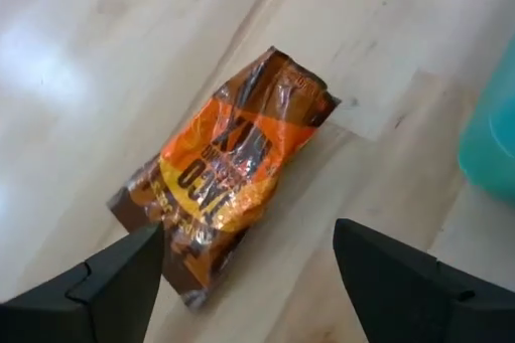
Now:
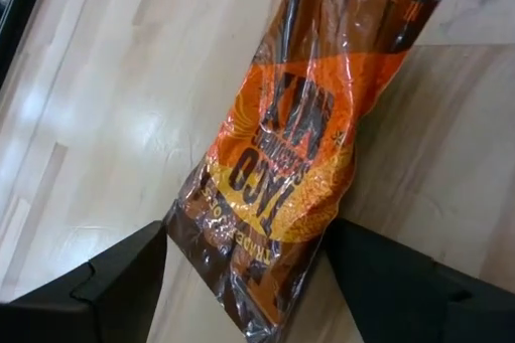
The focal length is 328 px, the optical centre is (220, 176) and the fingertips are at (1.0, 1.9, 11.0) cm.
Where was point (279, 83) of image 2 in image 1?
[233, 121]
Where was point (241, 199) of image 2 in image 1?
[186, 195]
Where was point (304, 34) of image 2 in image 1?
[259, 96]
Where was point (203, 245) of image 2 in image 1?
[145, 224]
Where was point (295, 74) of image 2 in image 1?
[246, 119]
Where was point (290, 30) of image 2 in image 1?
[250, 91]
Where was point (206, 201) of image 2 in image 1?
[153, 192]
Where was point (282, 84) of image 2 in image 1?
[235, 122]
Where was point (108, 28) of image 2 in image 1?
out of view
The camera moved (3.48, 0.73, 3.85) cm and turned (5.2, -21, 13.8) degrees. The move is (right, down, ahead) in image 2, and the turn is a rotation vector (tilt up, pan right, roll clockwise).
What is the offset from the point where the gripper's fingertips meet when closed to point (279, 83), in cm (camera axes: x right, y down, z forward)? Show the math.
Same point in image 1: (233, 121)
Lens distortion: small
Corrected for the turn = (233, 121) rotated by (-5.2, 21, -13.8) degrees = (347, 131)
Parallax in x = 347 - 279 = 68 px
Pixels from centre = 347 - 220 = 127 px
Depth = (focal length · move right - pixels from centre · move ahead) / parallax = (328 · 3.48 - 127 · 3.85) / 68 = (1141.44 - 488.95) / 68 = 652.49 / 68 = 9.6 cm
Right of the camera = (x - centre x) · depth / focal length = (279 - 220) · 9.6 / 328 = 1.7 cm
Down from the camera = (y - centre y) · depth / focal length = (83 - 176) · 9.6 / 328 = -2.7 cm
Offset = (right, down, depth) - fingertips = (1.7, -2.7, 9.6) - (1.0, 1.9, 11.0) = (0.7, -4.6, -1.4) cm
Between the fingers? no
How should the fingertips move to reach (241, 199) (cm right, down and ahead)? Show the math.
Same point in image 1: (186, 195)
Lens distortion: small
Corrected for the turn = (186, 195) rotated by (-5.2, 21, -13.8) degrees = (317, 219)
Parallax in x = 317 - 241 = 76 px
Pixels from centre = 317 - 220 = 97 px
Depth = (focal length · move right - pixels from centre · move ahead) / parallax = (328 · 3.48 - 97 · 3.85) / 76 = (1141.44 - 373.45) / 76 = 767.99 / 76 = 10.1 cm
Right of the camera = (x - centre x) · depth / focal length = (241 - 220) · 10.1 / 328 = 0.6 cm
Down from the camera = (y - centre y) · depth / focal length = (199 - 176) · 10.1 / 328 = 0.7 cm
Offset = (right, down, depth) - fingertips = (0.6, 0.7, 10.1) - (1.0, 1.9, 11.0) = (-0.4, -1.2, -0.9) cm
Between the fingers? maybe
